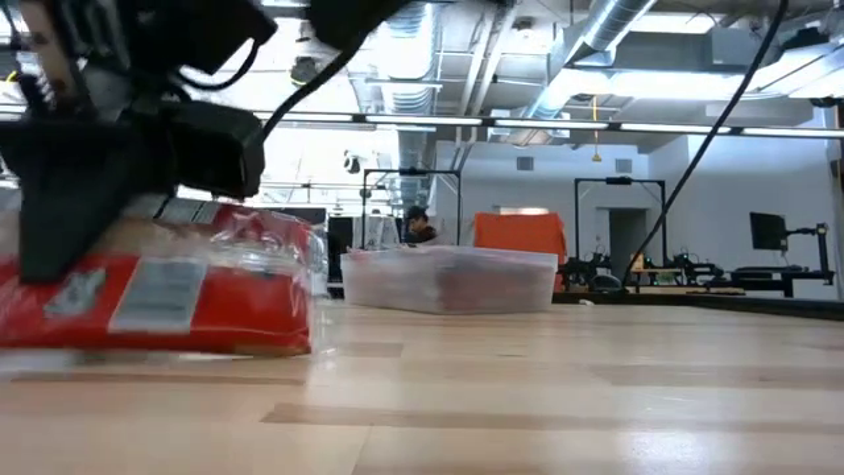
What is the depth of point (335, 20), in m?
0.129
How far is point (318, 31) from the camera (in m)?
0.132
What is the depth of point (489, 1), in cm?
21.6
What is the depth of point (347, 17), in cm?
12.9
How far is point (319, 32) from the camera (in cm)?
13.2
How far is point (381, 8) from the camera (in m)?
0.137
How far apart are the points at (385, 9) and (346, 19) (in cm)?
1.7
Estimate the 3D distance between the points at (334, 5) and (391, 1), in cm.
1.9
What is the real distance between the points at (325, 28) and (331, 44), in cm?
0.5
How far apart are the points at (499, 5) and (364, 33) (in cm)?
10.0
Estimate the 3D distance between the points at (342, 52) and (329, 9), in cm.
1.3
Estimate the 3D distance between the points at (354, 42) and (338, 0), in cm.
1.5
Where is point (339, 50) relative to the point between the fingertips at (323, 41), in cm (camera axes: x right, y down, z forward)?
0.5, 0.3, 0.1
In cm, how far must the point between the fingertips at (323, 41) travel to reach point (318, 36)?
0.6
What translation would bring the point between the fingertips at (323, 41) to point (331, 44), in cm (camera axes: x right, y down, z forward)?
0.3, 0.3, -0.4
